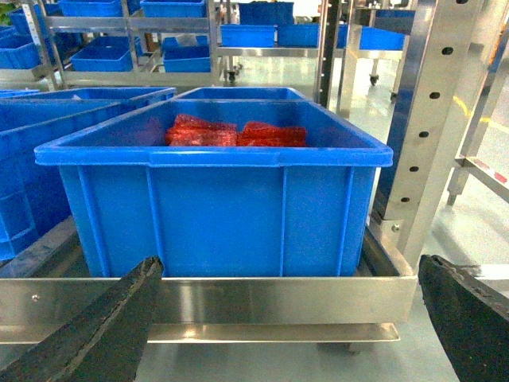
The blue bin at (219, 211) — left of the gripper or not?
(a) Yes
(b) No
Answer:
a
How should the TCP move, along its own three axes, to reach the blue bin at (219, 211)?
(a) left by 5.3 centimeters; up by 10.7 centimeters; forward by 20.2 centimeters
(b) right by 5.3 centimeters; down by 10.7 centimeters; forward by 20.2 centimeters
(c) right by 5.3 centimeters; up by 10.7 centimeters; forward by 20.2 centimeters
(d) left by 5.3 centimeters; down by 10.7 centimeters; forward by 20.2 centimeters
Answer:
d
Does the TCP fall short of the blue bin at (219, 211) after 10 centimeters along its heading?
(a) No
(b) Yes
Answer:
b
